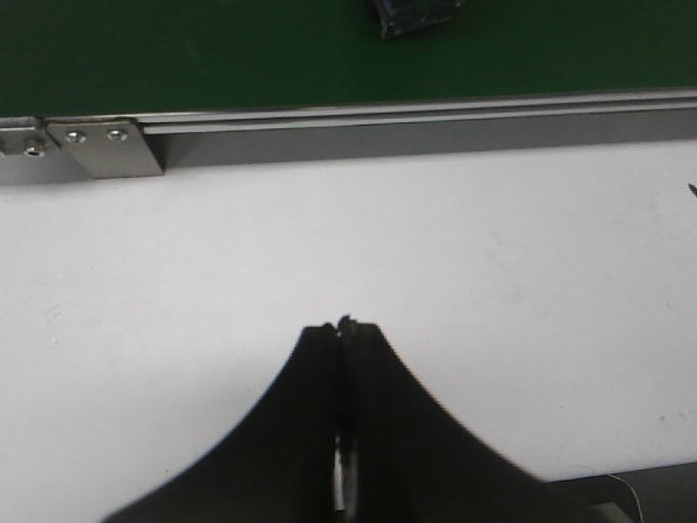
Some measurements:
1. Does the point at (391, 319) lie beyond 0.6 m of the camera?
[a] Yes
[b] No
b
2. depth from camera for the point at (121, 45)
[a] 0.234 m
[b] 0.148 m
a
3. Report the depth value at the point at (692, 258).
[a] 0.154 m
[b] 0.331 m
b
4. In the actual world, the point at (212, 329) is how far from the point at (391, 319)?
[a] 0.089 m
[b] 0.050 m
a
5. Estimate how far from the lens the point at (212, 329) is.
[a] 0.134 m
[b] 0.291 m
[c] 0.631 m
b
